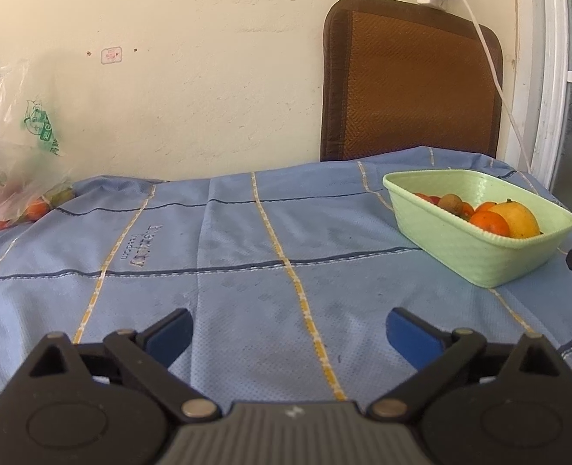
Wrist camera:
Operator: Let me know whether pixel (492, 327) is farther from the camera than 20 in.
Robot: No.
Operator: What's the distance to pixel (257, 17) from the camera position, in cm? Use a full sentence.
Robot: From the viewpoint of this photo, pixel (257, 17) is 38.9 cm away.
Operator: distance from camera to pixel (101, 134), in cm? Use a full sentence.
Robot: The camera is separated from pixel (101, 134) by 42.0 cm.
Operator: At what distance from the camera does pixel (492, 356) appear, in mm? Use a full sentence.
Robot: From where the picture was taken, pixel (492, 356) is about 76 mm away.
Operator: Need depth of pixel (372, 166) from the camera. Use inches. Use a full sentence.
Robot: Pixel (372, 166) is at a depth of 17.8 in.
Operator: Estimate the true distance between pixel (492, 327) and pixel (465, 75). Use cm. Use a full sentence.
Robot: Pixel (492, 327) and pixel (465, 75) are 47.7 cm apart.
